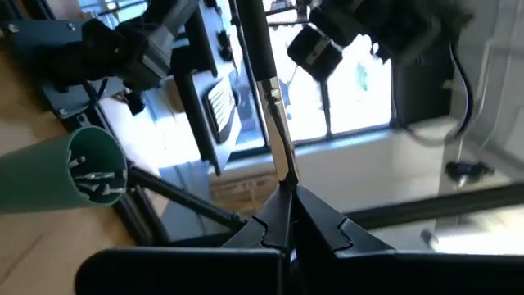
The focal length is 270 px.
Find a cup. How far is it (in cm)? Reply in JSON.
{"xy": [82, 167], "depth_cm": 29.0}
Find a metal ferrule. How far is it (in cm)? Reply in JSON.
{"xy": [285, 167], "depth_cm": 10.4}
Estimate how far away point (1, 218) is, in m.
0.282
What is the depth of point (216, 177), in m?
3.481
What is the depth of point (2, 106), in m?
0.306
